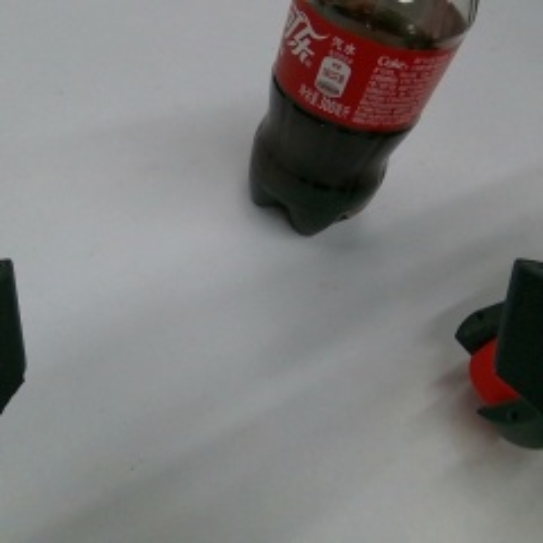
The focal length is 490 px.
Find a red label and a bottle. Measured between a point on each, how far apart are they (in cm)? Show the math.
Red label: at (360, 82), depth ≈ 16.3 cm
Bottle: at (367, 50), depth ≈ 15.5 cm
Gap in the image plane ≈ 0.7 cm
Depth gap = 16.3 - 15.5 = 0.8 cm
Total distance = √(gap in the image plane² + depth gap²) = √(0.7² + 0.8²) = 1.1 cm
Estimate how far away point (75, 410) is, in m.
0.168
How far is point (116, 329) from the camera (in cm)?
18.8
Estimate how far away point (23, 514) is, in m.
0.147
